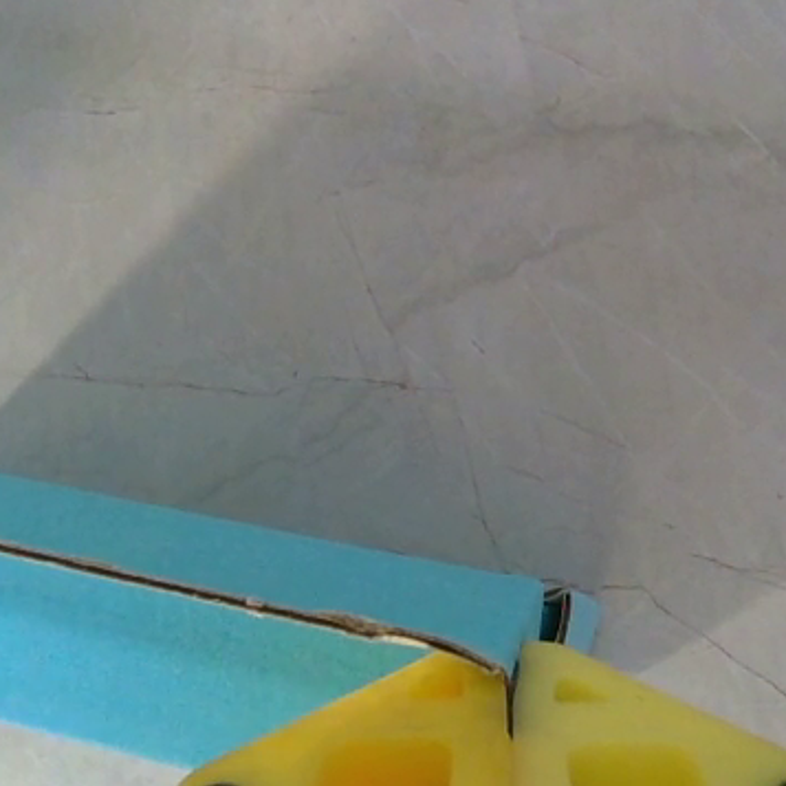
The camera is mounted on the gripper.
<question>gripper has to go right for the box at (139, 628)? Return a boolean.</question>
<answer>False</answer>
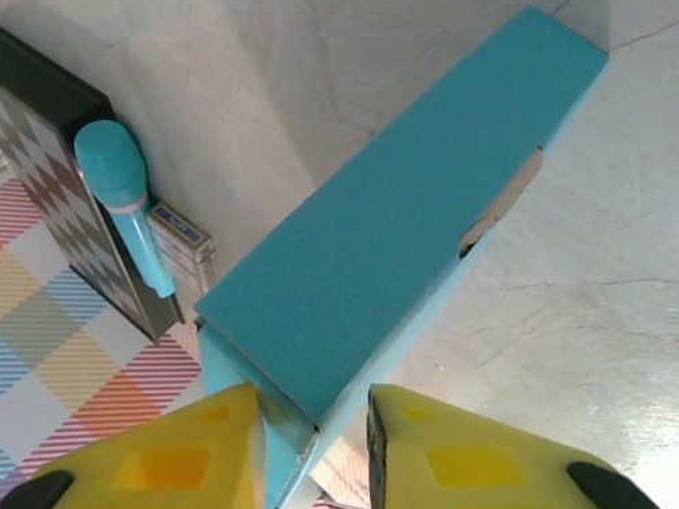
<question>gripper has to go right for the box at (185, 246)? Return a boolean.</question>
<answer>False</answer>
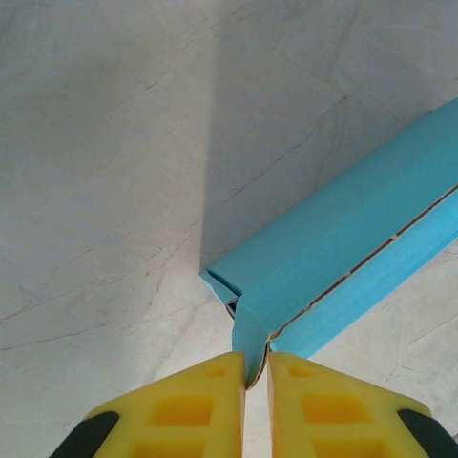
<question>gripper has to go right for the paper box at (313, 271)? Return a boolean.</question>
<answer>True</answer>
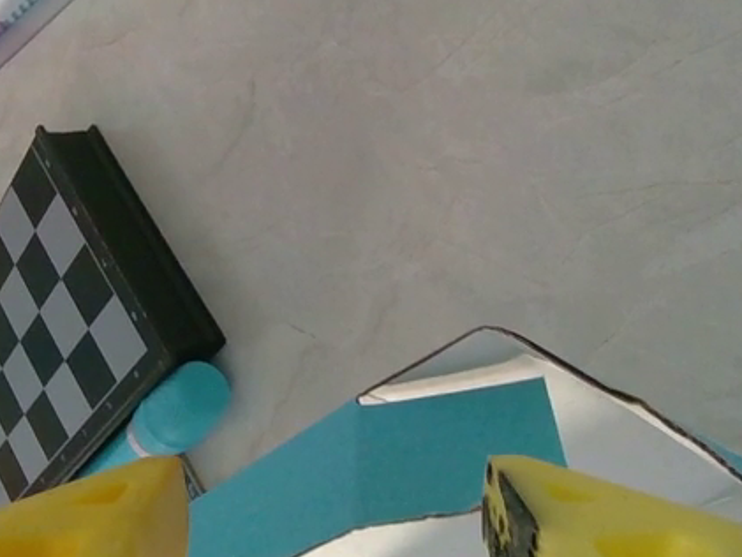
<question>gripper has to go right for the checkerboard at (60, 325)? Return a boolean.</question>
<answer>False</answer>
